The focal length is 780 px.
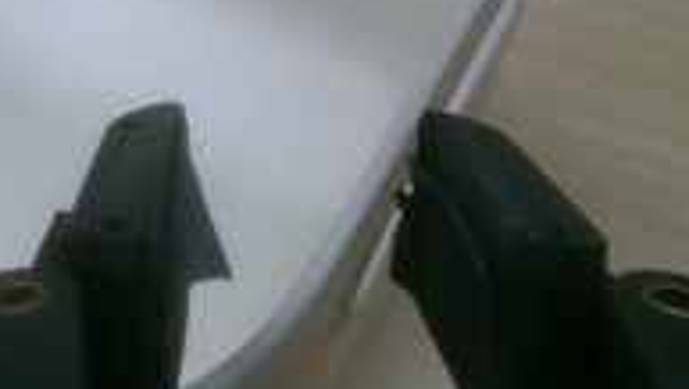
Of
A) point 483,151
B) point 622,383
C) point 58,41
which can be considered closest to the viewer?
point 622,383

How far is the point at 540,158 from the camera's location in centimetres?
26.2

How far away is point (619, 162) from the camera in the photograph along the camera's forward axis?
263 mm

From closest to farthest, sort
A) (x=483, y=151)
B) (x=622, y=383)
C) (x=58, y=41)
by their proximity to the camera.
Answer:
(x=622, y=383) → (x=483, y=151) → (x=58, y=41)

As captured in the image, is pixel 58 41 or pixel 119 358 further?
pixel 58 41

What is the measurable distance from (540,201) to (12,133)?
21.7 centimetres

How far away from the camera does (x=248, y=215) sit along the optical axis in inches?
9.60

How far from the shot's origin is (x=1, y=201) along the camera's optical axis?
9.52 inches

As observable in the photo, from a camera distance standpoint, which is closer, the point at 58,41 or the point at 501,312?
the point at 501,312

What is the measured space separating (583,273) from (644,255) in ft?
0.614

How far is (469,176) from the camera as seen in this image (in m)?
0.087

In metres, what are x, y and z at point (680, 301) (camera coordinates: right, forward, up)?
(0.029, 0.076, -0.009)

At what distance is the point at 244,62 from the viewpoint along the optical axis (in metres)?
0.267

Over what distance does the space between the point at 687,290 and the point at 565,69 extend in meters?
0.212

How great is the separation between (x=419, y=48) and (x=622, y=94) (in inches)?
2.70

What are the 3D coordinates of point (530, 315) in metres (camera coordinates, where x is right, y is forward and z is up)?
(0.017, 0.077, -0.011)

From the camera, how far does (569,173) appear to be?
26.1 cm

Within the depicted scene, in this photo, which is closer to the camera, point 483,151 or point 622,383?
point 622,383

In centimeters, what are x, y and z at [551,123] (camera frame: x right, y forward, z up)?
(6.7, 26.8, 2.4)

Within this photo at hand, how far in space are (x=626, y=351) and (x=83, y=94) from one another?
0.226 metres

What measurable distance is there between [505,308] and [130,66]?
0.704ft

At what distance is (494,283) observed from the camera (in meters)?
0.080

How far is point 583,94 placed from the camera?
0.897 feet
